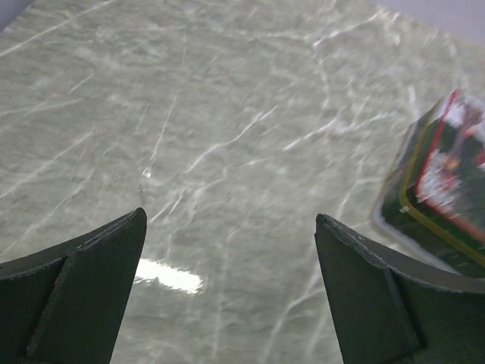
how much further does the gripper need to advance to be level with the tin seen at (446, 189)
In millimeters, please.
71 mm
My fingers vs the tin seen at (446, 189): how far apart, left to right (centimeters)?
17.3 cm to the right
